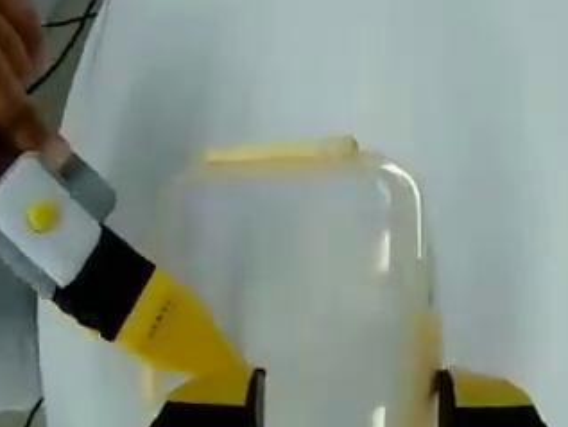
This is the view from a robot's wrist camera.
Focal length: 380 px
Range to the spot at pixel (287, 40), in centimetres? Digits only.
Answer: 24
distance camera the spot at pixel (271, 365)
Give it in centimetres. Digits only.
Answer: 19
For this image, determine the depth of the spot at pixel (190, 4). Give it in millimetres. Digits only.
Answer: 283
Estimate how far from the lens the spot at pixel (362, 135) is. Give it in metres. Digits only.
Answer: 0.21
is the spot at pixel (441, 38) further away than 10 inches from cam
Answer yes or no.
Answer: No.
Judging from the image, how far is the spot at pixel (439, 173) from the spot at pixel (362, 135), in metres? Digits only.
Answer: 0.05
